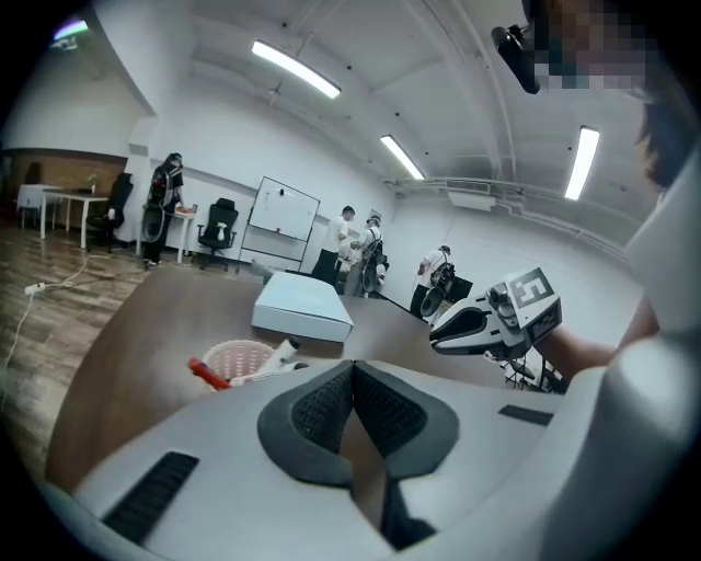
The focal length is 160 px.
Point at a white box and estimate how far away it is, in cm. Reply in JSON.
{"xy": [296, 305], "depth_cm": 40.5}
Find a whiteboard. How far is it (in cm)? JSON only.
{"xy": [283, 209], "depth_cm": 284.4}
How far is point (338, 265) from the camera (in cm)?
374.6
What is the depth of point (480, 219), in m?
3.131
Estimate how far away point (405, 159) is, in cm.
244.7
